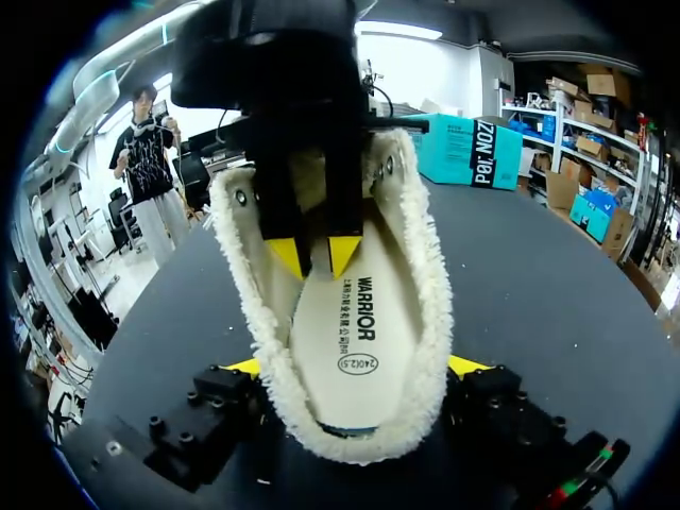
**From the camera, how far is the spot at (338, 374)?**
0.088 meters

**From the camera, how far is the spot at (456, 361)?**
0.083 meters

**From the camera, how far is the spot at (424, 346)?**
0.073 meters

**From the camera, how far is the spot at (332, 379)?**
0.085 meters

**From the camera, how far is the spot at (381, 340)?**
0.101 meters

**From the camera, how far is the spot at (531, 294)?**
0.146 meters

